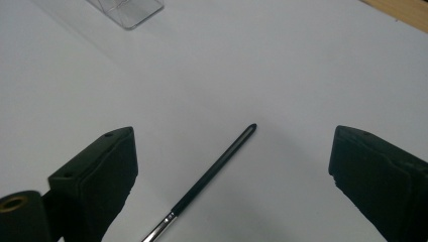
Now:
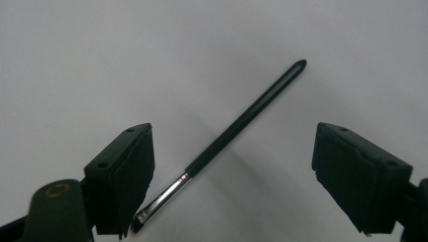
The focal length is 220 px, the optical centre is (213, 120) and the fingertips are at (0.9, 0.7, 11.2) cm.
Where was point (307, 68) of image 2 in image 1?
[258, 128]
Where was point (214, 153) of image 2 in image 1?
[194, 194]
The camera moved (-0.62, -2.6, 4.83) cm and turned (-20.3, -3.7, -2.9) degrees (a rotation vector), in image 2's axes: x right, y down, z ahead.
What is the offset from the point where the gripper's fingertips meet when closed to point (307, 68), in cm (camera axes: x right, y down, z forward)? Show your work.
In image 1: (258, 128)
Lens distortion: small
Without the rotation = (258, 128) rotated by (20.3, 3.7, 2.9) degrees = (277, 50)
Shift in x = 277 - 307 = -30 px
Pixels from centre = 277 - 213 = 64 px
Depth = (focal length · move right - pixels from centre · move ahead) / shift = (220 · (-0.62) - 64 · 4.83) / (-30) = (-136.4 - 309.12) / (-30) = -445.52 / (-30) = 14.9 cm
Right of the camera = (x - centre x) · depth / focal length = (307 - 213) · 14.9 / 220 = 6.4 cm
Down from the camera = (y - centre y) · depth / focal length = (68 - 120) · 14.9 / 220 = -3.5 cm
Offset = (right, down, depth) - fingertips = (6.4, -3.5, 14.9) - (0.9, 0.7, 11.2) = (5.5, -4.2, 3.7) cm
Between the fingers? no
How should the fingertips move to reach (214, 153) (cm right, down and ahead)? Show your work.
In image 1: (194, 194)
Lens distortion: small
Without the rotation = (194, 194) rotated by (20.3, 3.7, 2.9) degrees = (207, 113)
Shift in y = 113 - 153 = -40 px
Pixels from centre = 113 - 120 = -7 px
Depth = (focal length · move down - pixels from centre · move ahead) / shift = (220 · (-2.6) - (-7) · 4.83) / (-40) = (-572 - (-33.81)) / (-40) = -538.19 / (-40) = 13.5 cm
Right of the camera = (x - centre x) · depth / focal length = (214 - 213) · 13.5 / 220 = 0.1 cm
Down from the camera = (y - centre y) · depth / focal length = (153 - 120) · 13.5 / 220 = 2.0 cm
Offset = (right, down, depth) - fingertips = (0.1, 2.0, 13.5) - (0.9, 0.7, 11.2) = (-0.8, 1.3, 2.3) cm
Between the fingers? no
